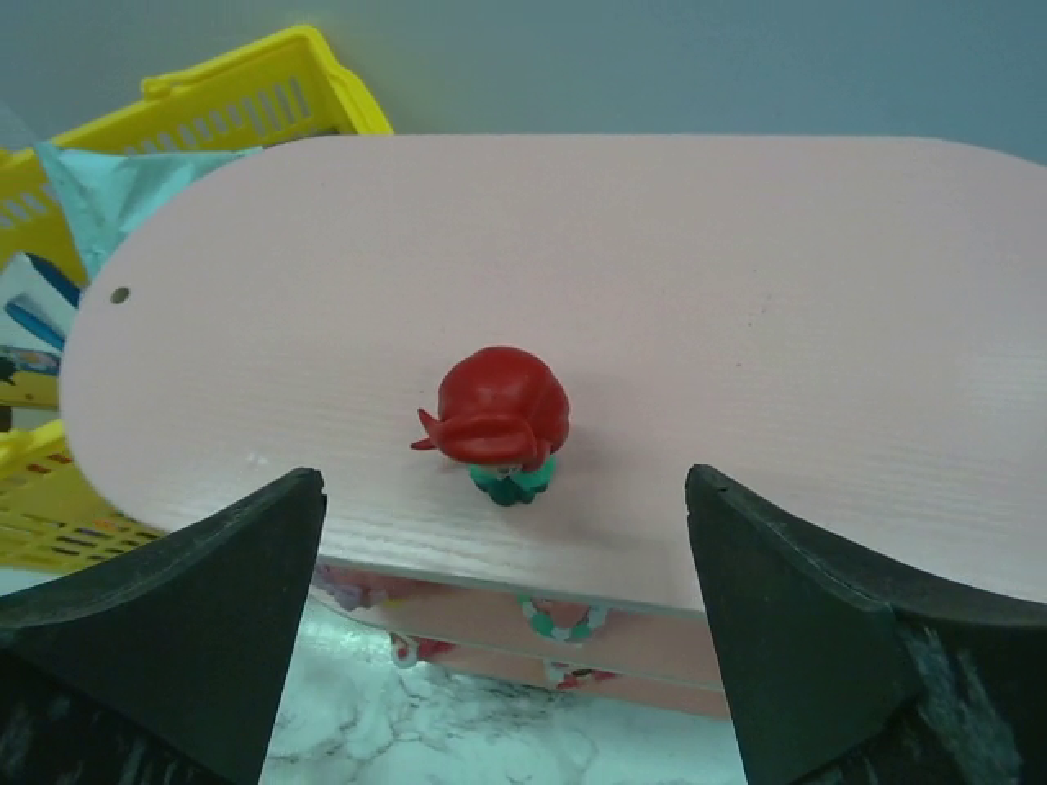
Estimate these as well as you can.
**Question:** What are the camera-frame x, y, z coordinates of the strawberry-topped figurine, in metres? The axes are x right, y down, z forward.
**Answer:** (-0.007, 0.007, 0.150)

